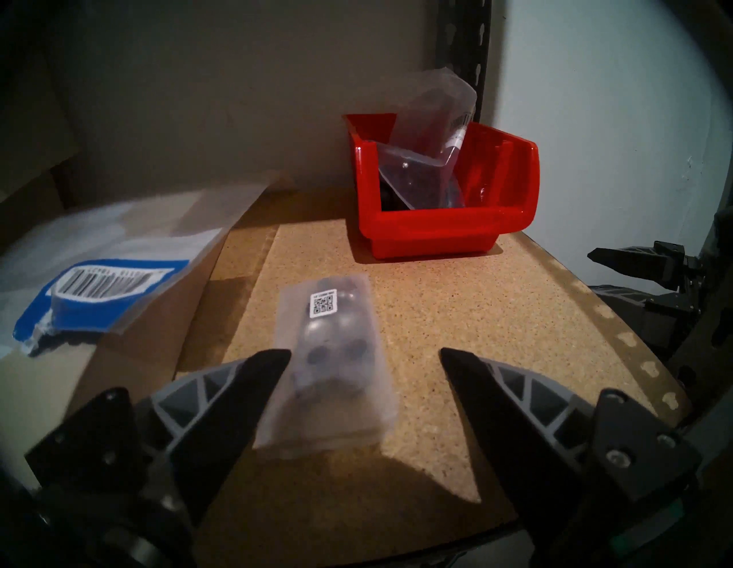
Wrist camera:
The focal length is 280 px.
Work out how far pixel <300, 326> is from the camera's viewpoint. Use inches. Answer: Approx. 5.2 in
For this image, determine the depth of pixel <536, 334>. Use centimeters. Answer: Approx. 13.0 cm
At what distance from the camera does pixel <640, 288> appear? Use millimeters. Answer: Approx. 573 mm
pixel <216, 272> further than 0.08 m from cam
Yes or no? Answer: Yes
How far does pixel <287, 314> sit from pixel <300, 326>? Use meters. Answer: Approx. 0.013 m
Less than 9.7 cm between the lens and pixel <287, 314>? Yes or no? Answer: No
